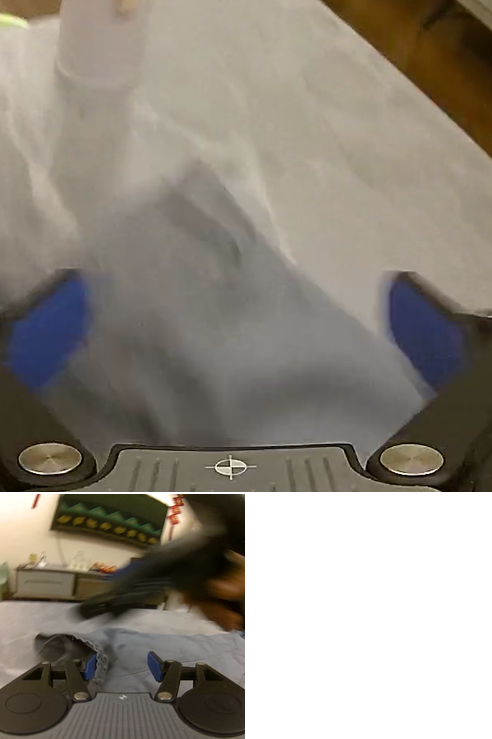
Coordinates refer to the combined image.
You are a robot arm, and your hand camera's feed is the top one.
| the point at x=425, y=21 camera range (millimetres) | 1510 |
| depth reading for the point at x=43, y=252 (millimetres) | 326 |
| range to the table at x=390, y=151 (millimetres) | 456 |
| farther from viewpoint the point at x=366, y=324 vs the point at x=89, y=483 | point at x=366, y=324 |
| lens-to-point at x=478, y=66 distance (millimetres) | 1481 |
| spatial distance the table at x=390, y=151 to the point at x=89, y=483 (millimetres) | 428 |
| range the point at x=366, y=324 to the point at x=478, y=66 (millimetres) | 1349 |
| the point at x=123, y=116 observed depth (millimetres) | 397 |
